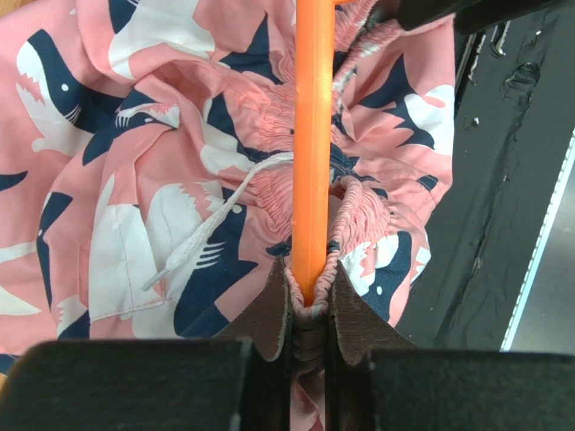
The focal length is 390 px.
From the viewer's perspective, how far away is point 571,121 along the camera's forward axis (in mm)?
332

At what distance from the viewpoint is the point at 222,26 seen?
0.216 meters

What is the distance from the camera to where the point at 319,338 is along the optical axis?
2.99 inches

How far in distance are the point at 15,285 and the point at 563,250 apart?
0.431 metres

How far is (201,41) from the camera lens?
214mm

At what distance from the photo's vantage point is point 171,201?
0.188 m

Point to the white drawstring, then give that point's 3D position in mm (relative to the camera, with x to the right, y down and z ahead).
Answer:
(196, 242), at (-39, 12, 171)

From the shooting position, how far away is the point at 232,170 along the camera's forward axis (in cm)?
19.3

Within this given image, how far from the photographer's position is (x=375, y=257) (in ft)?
0.491

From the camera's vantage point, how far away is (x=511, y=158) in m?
0.323

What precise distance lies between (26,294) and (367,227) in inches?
8.86

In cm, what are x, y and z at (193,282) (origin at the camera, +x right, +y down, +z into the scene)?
(-4.0, 2.8, 16.8)

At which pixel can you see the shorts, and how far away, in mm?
(107, 179), 193 mm

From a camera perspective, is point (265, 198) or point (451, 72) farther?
point (451, 72)

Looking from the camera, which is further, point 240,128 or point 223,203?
point 240,128

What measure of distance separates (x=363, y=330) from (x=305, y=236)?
4.0 centimetres

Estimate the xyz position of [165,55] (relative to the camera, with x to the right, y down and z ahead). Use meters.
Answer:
(-0.062, -0.082, 0.203)

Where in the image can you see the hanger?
(314, 135)

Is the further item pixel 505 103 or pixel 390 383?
pixel 505 103

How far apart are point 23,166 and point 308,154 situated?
0.197 m
